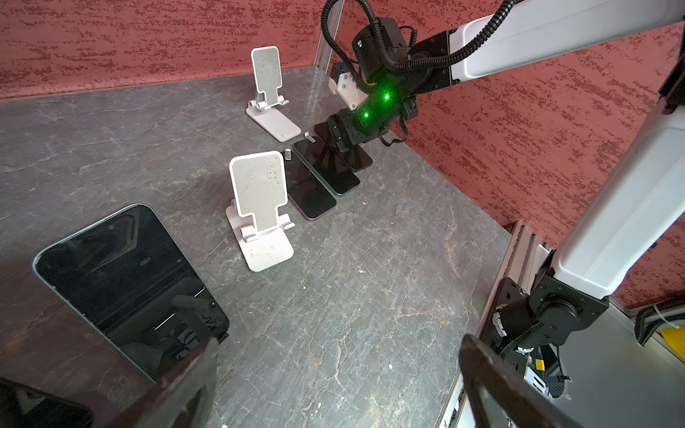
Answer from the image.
If this photo were cropped to just its right half, would most of the large phone @ <120, 271> survive the crop? Answer: No
In image coordinates where y increases downward, which object has the bigger y value: the large phone @ <120, 271> or the black phone @ <310, 197>? Answer: The large phone
If the black phone @ <310, 197> and the large phone @ <120, 271> were towed in a line straight toward the camera, would the large phone @ <120, 271> be in front? Answer: Yes
Compared with the large phone @ <120, 271>, does the black phone @ <310, 197> have more room between it and the photo's top edge? Answer: No
Suppose the black phone @ <310, 197> stays put and the large phone @ <120, 271> gets nudged away from it. Seen from the camera, does the large phone @ <120, 271> slide right or left? Answer: Left
